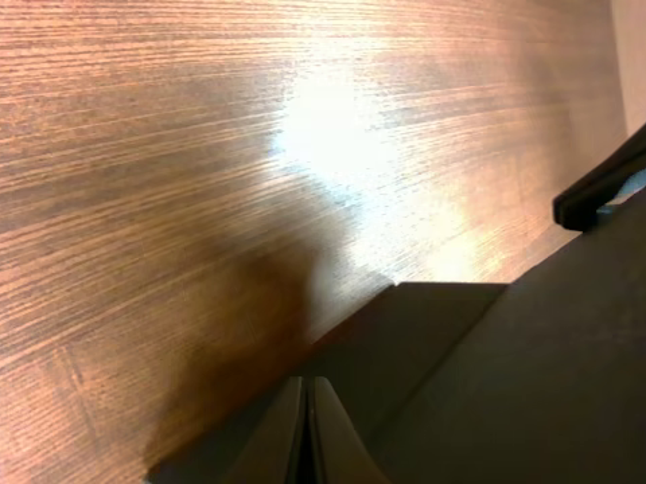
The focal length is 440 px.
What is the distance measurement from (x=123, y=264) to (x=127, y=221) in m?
0.019

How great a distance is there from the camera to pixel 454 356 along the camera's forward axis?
19.0cm

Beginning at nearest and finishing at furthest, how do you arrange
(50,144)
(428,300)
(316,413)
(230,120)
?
(316,413)
(50,144)
(230,120)
(428,300)

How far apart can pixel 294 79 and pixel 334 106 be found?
0.034 m

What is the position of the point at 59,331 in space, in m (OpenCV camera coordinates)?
(-0.105, 0.036, 0.170)

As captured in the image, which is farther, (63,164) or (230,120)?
(230,120)

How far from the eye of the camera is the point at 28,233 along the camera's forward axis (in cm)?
16.5

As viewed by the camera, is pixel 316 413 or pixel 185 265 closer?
pixel 316 413

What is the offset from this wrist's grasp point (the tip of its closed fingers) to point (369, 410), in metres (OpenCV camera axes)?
(0.022, 0.035, 0.083)

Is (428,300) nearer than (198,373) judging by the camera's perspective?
No

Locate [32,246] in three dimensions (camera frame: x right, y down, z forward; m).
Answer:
(-0.113, 0.002, 0.166)

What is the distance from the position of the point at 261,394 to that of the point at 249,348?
0.026 m

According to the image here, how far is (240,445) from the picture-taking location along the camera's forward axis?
0.632 feet

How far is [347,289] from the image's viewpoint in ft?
0.927

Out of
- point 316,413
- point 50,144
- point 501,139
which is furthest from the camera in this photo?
point 501,139

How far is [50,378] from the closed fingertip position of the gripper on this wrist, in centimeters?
12.8

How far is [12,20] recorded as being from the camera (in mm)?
164

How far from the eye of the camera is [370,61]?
0.307m

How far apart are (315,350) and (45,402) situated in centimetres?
14.0

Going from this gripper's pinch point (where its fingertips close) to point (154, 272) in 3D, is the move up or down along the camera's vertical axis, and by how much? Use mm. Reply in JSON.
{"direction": "up", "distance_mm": 20}

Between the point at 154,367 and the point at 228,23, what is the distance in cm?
17.8

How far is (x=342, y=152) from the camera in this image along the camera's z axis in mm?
284

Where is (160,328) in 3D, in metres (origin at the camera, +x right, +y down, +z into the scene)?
(-0.075, 0.040, 0.198)

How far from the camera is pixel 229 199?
226 mm

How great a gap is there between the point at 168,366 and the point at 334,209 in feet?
0.443

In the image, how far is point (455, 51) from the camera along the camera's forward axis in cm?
38.5

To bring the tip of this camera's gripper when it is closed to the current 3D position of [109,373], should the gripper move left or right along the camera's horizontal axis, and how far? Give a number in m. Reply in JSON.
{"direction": "left", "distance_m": 0.087}
